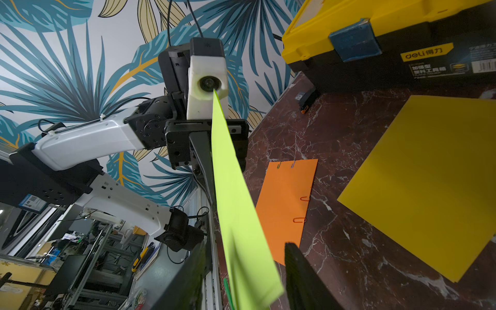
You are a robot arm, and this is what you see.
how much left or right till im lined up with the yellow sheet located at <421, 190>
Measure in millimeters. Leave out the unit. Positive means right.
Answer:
236
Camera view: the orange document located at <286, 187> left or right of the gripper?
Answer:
right
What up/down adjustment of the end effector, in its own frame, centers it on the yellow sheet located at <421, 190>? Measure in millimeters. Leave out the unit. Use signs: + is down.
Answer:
57
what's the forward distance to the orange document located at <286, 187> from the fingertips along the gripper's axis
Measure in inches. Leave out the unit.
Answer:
10.6
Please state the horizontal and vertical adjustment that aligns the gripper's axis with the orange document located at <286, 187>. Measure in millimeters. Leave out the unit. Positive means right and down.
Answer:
[99, 163]
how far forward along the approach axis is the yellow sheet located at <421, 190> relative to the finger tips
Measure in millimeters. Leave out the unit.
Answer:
126
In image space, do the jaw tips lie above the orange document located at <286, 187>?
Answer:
no
